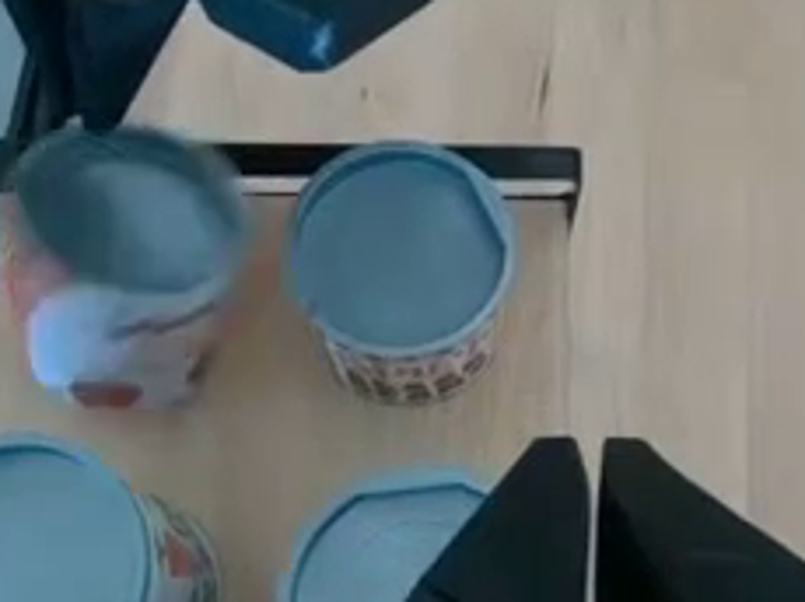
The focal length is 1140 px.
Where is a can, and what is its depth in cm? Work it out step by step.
Location: (400, 236)
Edge pixels: (288, 274), (512, 274)
Apparent size = 512 - 288 = 224 px
Actual size: about 6.3 cm
Distance = focal length * actual size / apparent size = 1140 * 6.3 / 224 = 32.1 cm
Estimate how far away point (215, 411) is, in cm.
35.9
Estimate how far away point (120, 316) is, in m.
0.314
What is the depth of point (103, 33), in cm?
27.7
